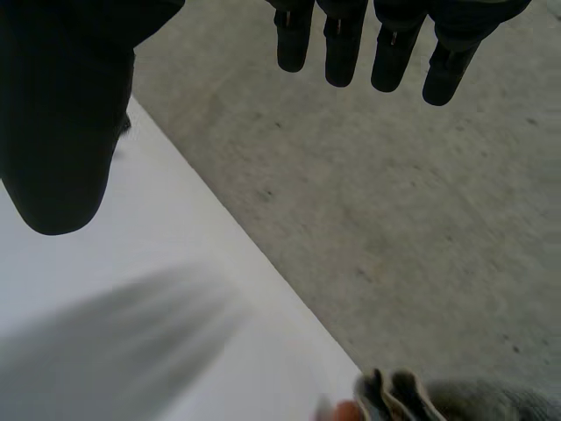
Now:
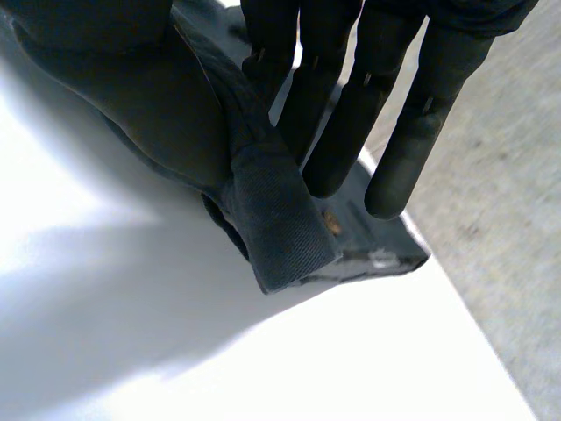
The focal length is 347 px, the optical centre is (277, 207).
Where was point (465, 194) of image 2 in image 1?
[255, 162]
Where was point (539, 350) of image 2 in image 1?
[329, 283]
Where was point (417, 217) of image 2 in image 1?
[221, 190]
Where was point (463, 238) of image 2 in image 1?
[260, 201]
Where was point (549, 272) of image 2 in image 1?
[325, 217]
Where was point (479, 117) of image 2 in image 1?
[255, 93]
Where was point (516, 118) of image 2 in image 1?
[283, 91]
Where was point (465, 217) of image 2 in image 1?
[258, 182]
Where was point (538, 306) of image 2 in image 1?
[323, 247]
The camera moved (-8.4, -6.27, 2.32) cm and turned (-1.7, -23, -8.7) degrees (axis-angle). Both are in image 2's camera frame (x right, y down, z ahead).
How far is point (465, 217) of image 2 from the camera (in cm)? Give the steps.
Same point in image 1: (258, 182)
Lens distortion: small
Corrected for the turn = (258, 182) rotated by (1.7, 23, 8.7) degrees = (407, 178)
Parallax in x = 407 − 465 = -58 px
Pixels from centre = 407 − 277 = 130 px
Depth = (focal length × move right − pixels from centre × move ahead) ÷ parallax = (347 × (-8.4) − 130 × 2.32) ÷ (-58) = (-2914.8 − 301.6) ÷ (-58) = -3216.4 ÷ (-58) = 55.5 cm
